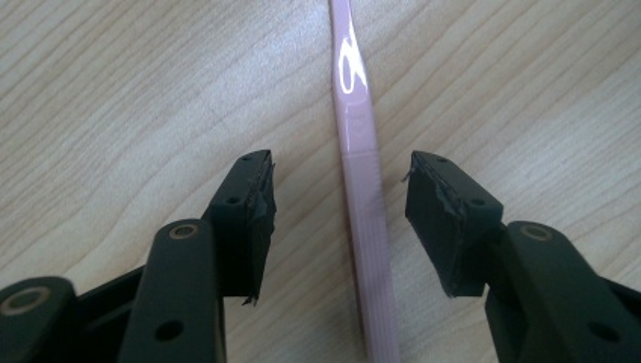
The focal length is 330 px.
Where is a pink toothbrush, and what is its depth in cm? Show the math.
Pixel: (353, 102)
Edge pixels: (346, 183), (380, 179)
Apparent span = sqrt((380 - 346)^2 + (183 - 179)^2) = 34 px
Real span: about 1.2 cm
Distance = focal length * real span / apparent span = 330 * 1.2 / 34 = 11.6 cm
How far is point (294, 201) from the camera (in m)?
0.121
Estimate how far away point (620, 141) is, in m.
0.127
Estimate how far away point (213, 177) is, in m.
0.118
